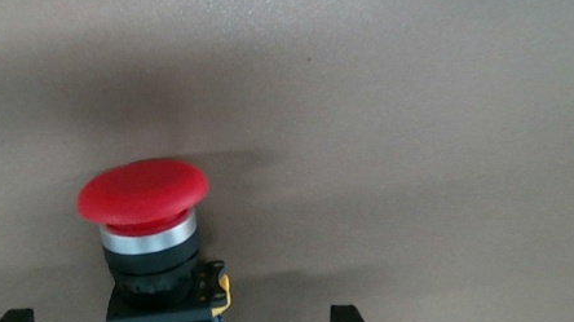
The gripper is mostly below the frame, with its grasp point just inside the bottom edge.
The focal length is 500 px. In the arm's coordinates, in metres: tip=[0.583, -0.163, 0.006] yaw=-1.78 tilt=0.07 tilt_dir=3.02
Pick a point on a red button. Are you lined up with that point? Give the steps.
Red button: pixel (145, 286)
Where the gripper would land: (183, 316)
Gap right in the image ≈ -0.011 m
Gap up in the image ≈ 0.016 m
Image right, in the arm's axes = (cos(yaw), sin(yaw)) = (cos(-1.78), sin(-1.78)) = (-0.208, -0.978)
Image up, in the arm's axes = (-sin(yaw), cos(yaw)) = (0.978, -0.208)
Move = gap right × image right + gap up × image up = -0.011 × (-0.208, -0.978) + 0.016 × (0.978, -0.208) = (0.018, 0.007) m
Target = tip + move = (0.583, -0.163) + (0.018, 0.007) = (0.601, -0.156) m
Length of the move = √(0.018² + 0.007²) = 0.019 m
Lined up (within 0.02 m)? 0.019 < 0.02, so yes
